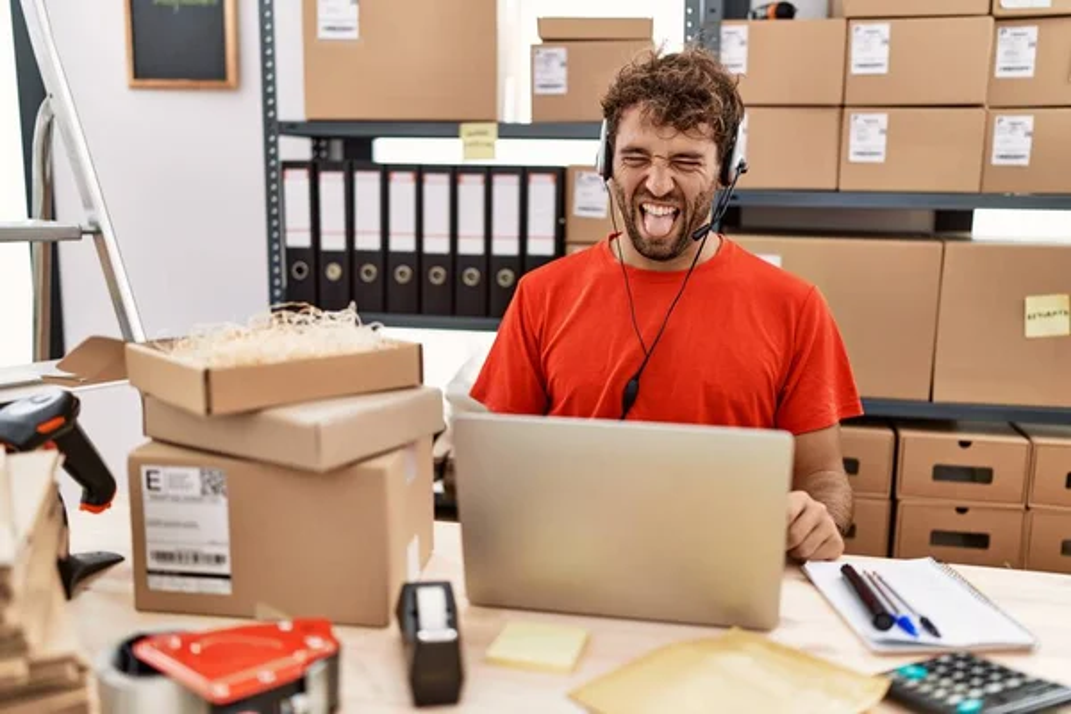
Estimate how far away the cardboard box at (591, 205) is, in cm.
207.8
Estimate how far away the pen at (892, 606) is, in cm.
99.0
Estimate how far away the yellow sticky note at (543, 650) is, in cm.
92.3
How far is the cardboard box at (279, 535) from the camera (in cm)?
98.2
